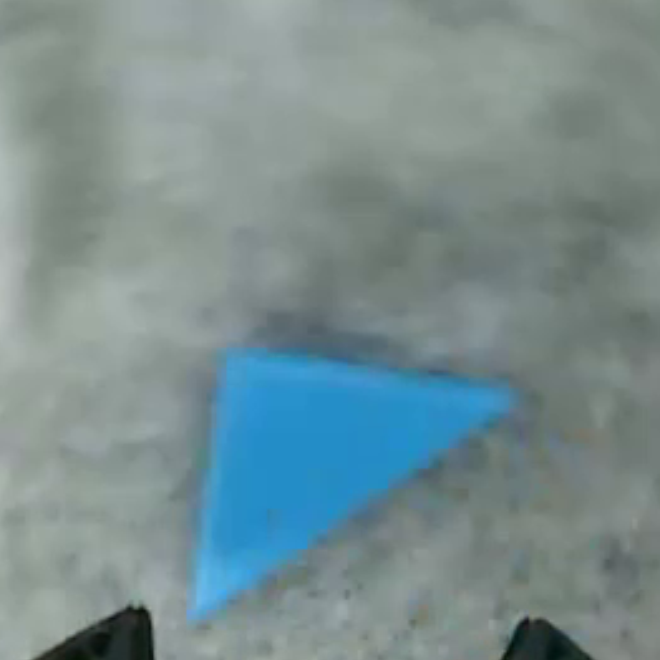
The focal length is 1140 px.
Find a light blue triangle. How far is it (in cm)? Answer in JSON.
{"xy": [318, 459], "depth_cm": 14.7}
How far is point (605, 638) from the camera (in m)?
0.16
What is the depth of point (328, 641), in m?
0.16
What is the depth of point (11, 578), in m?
0.16
